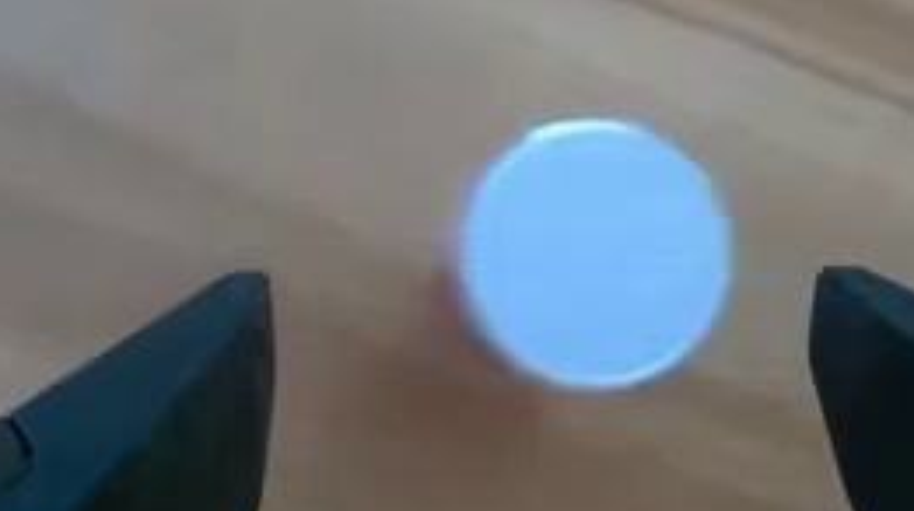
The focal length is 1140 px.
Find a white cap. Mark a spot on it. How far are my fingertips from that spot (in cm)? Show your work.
Where the fingertips would meet: at (565, 315), depth ≈ 10.9 cm
White cap: at (597, 236), depth ≈ 10.9 cm
Forward = object depth - fingertip depth = 10.9 - 10.9 = 0.0 cm
Right of the fingertips ≈ 0.3 cm
Down from the fingertips ≈ -0.8 cm
Distance = sqrt(forward^2 + right^2 + down^2) = sqrt(0.0^2 + 0.3^2 + (-0.8)^2) = 0.9 cm
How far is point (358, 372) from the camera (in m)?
0.17
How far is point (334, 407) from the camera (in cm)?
16.9
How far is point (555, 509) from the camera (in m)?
0.17
